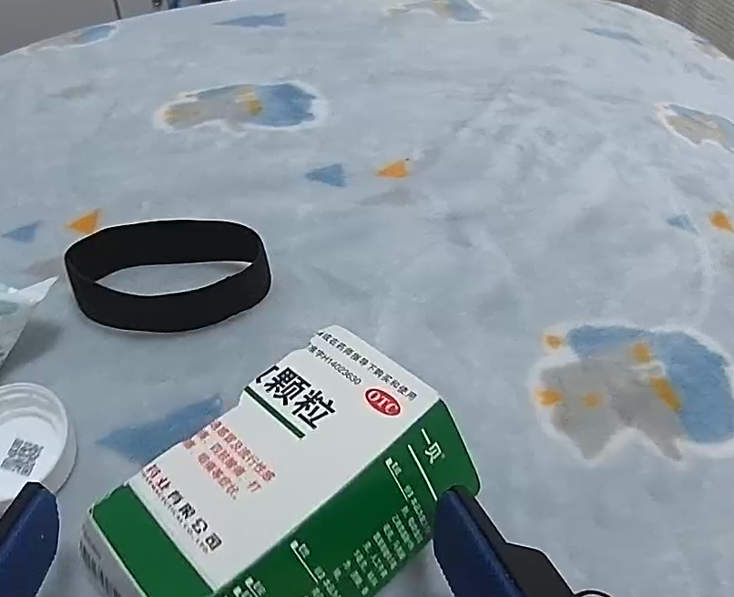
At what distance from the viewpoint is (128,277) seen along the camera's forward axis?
189 millimetres

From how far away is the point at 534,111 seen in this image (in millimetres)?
288

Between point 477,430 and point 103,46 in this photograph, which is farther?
point 103,46

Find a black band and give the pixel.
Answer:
(169, 275)

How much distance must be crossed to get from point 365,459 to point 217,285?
3.08 inches

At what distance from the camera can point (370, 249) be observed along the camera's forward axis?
8.05 inches

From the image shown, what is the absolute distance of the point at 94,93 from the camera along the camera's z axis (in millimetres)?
300

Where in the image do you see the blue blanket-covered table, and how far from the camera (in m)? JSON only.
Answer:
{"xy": [474, 170], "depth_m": 0.243}

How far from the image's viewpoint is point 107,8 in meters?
1.41

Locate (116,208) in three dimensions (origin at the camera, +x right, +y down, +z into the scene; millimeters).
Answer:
(-105, -40, 219)

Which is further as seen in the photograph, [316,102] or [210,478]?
[316,102]

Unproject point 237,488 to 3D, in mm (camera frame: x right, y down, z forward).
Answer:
(-26, 40, 111)

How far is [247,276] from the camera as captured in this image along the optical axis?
6.81 inches

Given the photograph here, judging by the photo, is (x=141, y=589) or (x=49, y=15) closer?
(x=141, y=589)

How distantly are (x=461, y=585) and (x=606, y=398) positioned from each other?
0.293 feet

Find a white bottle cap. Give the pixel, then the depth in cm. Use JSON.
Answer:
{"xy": [12, 448], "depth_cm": 13.7}

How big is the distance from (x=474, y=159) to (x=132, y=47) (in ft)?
0.87

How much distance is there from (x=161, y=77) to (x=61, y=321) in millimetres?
202

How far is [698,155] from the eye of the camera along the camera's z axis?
0.28 meters

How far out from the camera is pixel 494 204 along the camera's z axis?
0.23 metres
